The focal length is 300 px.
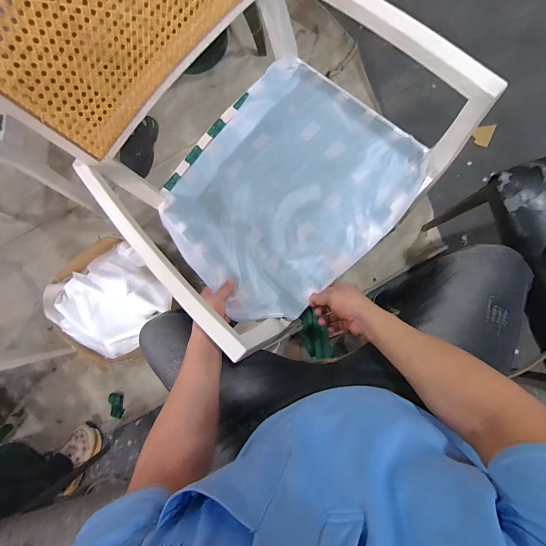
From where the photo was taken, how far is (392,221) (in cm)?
59.6

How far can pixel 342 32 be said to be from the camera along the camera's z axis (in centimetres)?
104.5

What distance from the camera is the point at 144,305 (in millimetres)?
888

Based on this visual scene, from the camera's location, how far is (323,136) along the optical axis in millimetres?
669

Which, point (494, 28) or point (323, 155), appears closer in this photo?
point (323, 155)

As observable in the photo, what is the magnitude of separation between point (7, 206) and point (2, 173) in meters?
0.14

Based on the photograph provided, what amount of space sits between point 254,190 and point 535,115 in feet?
3.27

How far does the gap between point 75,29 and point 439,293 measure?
2.285 ft

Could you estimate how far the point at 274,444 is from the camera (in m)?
0.34

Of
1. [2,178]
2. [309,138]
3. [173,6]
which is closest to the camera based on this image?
[173,6]

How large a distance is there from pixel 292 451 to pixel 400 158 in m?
0.58

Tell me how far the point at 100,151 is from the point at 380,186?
0.55 m

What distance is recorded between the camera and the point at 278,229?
0.66 metres

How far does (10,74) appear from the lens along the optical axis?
401 millimetres

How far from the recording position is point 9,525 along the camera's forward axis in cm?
70.8

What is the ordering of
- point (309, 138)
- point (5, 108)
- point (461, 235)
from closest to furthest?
point (5, 108), point (309, 138), point (461, 235)

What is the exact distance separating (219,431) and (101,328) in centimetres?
65.4

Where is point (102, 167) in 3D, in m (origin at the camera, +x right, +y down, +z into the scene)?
(-0.321, -0.198, 0.558)

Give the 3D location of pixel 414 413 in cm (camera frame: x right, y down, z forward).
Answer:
(17.4, 17.3, 36.4)

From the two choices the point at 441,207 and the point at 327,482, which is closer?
the point at 327,482

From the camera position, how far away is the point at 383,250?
3.376 feet

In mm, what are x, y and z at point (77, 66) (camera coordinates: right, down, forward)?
(-294, -312, 447)

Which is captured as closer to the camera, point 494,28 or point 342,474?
point 342,474
